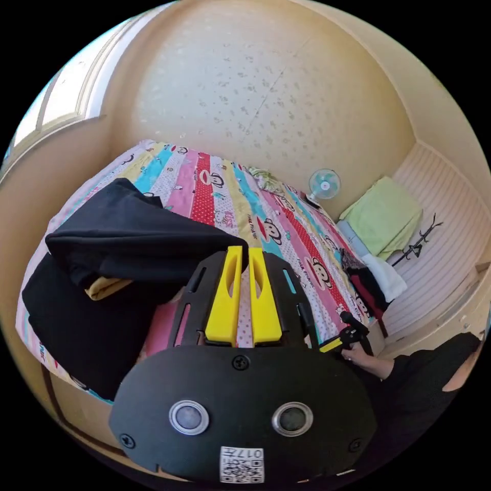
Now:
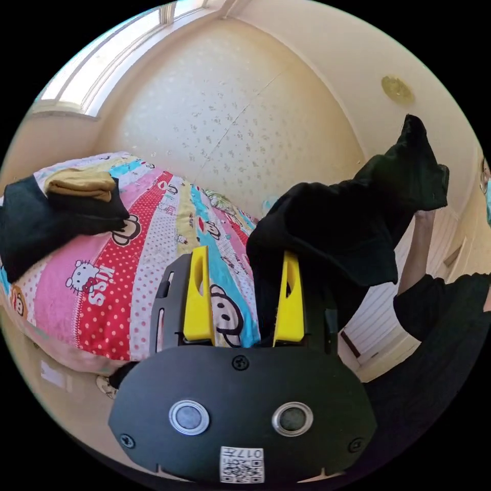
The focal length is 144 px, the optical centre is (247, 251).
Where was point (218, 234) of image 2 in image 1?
[279, 236]
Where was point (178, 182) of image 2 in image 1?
[218, 165]
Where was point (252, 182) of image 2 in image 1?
[298, 154]
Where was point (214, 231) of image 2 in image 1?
[274, 234]
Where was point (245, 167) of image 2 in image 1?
[290, 138]
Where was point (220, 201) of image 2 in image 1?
[268, 183]
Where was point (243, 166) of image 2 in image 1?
[287, 138]
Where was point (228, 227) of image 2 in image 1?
[284, 219]
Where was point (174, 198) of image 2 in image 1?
[224, 195]
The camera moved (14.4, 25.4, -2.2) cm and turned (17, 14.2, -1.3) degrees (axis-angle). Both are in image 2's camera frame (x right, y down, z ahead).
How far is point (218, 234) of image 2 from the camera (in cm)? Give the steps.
Match in image 1: (279, 236)
Lens distortion: small
With the camera's turn undone = (279, 236) rotated by (-17, -14.2, 1.3) degrees = (243, 280)
Parallax in y = 280 - 234 = 46 px
Pixels from centre = 280 - 251 = 29 px
Depth = (focal length * move down - pixels from centre * move ahead) / parallax = (144 * 25.4 - 29 * (-2.2)) / 46 = (3657.6 - (-63.8)) / 46 = 3721.4 / 46 = 80.9 cm
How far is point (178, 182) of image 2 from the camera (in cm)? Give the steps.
Match in image 1: (218, 165)
Lens distortion: too large to triangulate
Depth by eye: about 119.3 cm
